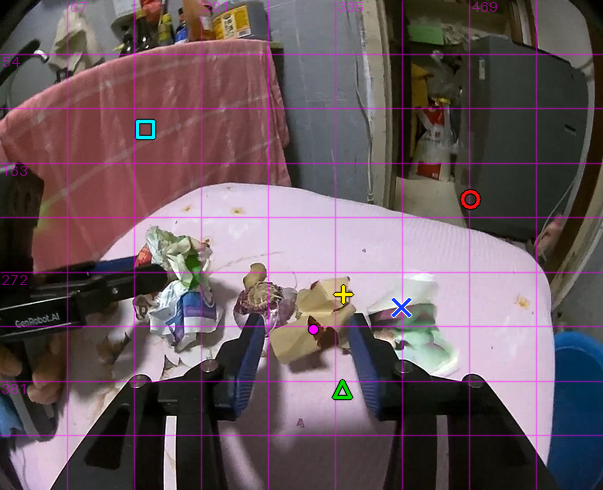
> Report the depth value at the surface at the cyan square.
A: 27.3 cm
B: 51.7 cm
A
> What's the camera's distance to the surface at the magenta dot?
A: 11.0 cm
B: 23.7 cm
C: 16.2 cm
A
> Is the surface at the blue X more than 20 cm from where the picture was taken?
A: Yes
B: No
B
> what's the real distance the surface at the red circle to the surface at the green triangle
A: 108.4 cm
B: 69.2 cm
A
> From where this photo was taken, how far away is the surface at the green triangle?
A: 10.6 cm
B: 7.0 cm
A
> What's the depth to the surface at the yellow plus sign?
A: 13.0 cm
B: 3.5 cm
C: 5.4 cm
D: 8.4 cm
A
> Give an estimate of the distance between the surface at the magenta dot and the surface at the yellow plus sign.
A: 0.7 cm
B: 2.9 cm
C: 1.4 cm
B
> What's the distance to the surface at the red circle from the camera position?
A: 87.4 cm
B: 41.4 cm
A
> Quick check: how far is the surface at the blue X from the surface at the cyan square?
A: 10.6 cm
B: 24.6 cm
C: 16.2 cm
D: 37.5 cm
D
